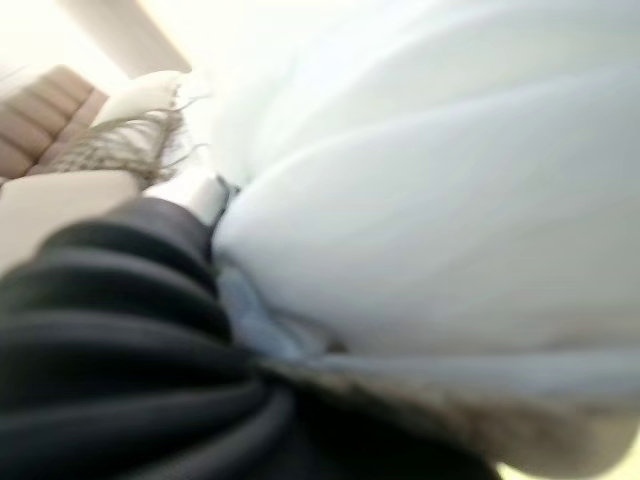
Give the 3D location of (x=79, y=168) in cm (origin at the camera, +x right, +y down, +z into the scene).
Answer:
(-62.7, -14.9, 92.9)

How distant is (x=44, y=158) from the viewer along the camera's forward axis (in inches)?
45.54

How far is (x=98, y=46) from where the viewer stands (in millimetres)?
2233

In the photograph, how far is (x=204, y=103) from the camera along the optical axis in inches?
45.53

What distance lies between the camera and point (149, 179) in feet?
2.988

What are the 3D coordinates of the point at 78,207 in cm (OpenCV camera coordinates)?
(-49.8, -2.9, 73.4)

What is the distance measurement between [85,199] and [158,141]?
347 mm

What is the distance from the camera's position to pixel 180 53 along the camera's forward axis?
277.3cm

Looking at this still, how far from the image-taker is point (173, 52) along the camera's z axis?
2.721 meters

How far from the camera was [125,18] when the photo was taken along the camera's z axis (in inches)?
90.21

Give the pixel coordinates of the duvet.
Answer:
(450,199)

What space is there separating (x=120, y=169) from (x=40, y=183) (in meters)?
0.183

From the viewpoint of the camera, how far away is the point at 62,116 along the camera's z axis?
4.598 ft
